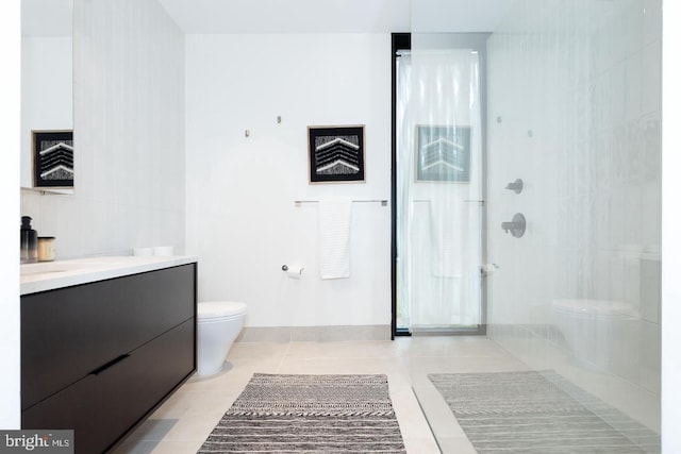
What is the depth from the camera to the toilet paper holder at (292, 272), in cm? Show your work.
Edges: (281, 268), (303, 271)
Physical size parallel to the image plane ≈ 17.8 cm
Apparent size = √((303 − 281)² + (271 − 268)²) = 22 px
Focal length ≈ 380 px
Depth = focal length × physical size / apparent size = 380 × 17.8 / 22 = 307.5 cm
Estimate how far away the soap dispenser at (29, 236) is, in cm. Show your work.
Edges: (28, 216), (28, 263)
Physical size parallel to the image plane ≈ 17.9 cm
Apparent size = 263 − 216 = 47 px
Depth = focal length × physical size / apparent size = 380 × 17.9 / 47 = 144.7 cm
